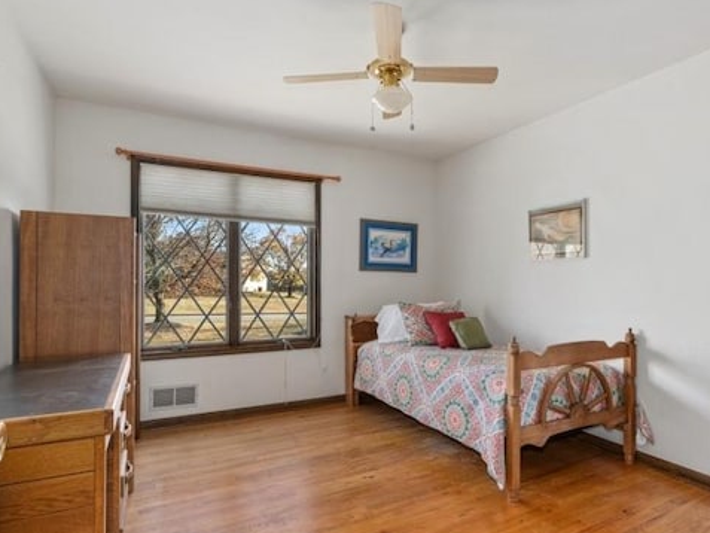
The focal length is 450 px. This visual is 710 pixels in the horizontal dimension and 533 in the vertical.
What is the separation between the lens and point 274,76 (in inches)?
118

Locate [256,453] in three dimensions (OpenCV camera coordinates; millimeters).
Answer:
(-654, 1277, 3101)

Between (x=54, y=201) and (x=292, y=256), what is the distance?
5.95 ft

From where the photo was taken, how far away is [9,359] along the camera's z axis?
7.64 feet

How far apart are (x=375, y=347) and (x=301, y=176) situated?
5.64 feet

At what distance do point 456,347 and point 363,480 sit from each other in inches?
55.4

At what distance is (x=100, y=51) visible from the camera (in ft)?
9.19

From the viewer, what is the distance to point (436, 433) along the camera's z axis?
3.37 meters

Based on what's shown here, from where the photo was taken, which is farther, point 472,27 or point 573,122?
point 573,122

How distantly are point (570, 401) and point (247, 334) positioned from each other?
8.95 ft

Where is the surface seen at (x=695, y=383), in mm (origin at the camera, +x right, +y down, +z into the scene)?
(1992, 683, 2391)

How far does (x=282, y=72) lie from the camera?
2933mm

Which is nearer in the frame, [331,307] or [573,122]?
[573,122]

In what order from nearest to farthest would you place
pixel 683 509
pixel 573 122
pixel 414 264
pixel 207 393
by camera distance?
pixel 683 509 → pixel 573 122 → pixel 207 393 → pixel 414 264

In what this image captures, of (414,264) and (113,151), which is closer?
(113,151)

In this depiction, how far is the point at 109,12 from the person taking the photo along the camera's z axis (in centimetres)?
240

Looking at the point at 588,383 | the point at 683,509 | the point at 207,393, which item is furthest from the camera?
the point at 207,393

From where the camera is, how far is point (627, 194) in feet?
9.27

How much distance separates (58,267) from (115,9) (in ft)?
4.29

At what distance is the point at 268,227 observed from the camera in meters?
4.19

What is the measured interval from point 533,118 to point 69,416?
3.55 meters

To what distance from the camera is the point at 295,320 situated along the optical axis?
4.30 m

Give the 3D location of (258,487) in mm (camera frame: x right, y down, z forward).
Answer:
(-539, 1263, 2587)
